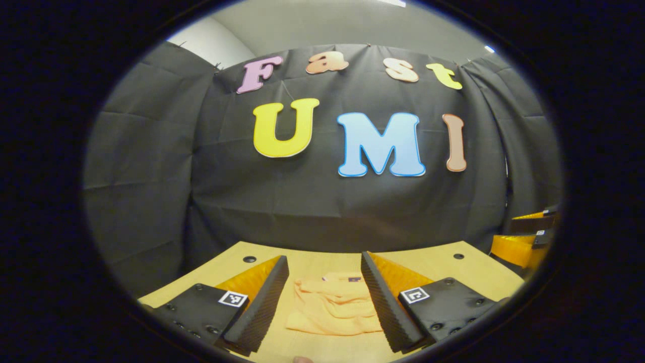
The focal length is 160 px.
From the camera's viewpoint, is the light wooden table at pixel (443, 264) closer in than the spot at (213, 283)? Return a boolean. False
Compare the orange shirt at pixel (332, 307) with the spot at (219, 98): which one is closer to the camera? The orange shirt at pixel (332, 307), I think.
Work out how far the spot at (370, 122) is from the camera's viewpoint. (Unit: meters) Roughly 0.625 m from the viewpoint.
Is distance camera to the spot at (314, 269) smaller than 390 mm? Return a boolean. False
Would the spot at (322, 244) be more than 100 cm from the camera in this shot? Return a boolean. False
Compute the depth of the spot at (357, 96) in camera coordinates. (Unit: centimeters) About 62.5 cm from the camera.
